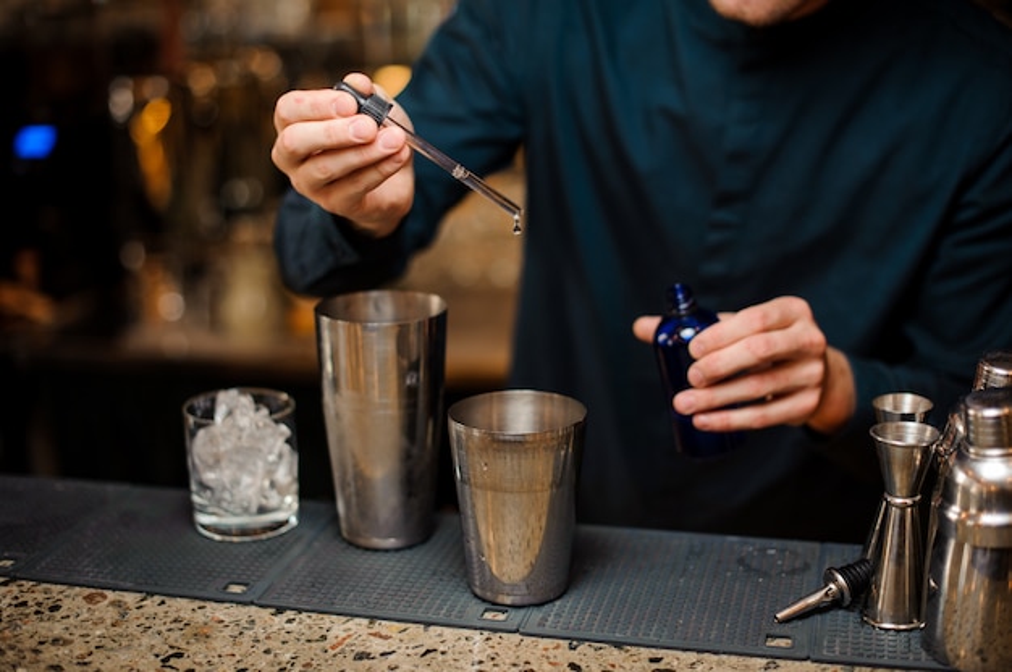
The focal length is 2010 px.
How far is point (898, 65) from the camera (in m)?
1.596
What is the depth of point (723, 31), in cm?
160.6
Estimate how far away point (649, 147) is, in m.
1.650
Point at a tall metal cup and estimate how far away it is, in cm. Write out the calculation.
Position in the image: (383, 411)
Edges: (380, 291), (387, 546)
Span in the image = √((387 − 380)² + (546 − 291)²) = 255 px
Actual span ≈ 16.7 cm
Depth = focal length × actual span / span in the image = 2010 × 16.7 / 255 = 131.6 cm
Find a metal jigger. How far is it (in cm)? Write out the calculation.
Position in the image: (899, 525)
Edges: (893, 629), (906, 422)
Span in the image = √((906 − 893)² + (629 − 422)²) = 207 px
Actual span ≈ 12.5 cm
Depth = focal length × actual span / span in the image = 2010 × 12.5 / 207 = 121.4 cm
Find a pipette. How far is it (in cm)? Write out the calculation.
Position in the image: (432, 152)
Edges: (338, 83), (522, 218)
Span in the image = √((522 − 338)² + (218 − 83)²) = 228 px
Actual span ≈ 14.9 cm
Depth = focal length × actual span / span in the image = 2010 × 14.9 / 228 = 131.4 cm
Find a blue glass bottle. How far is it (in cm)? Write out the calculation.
Position in the image: (679, 365)
Edges: (673, 285), (699, 456)
Span in the image = √((699 − 673)² + (456 − 285)²) = 173 px
Actual span ≈ 11.8 cm
Depth = focal length × actual span / span in the image = 2010 × 11.8 / 173 = 137.1 cm
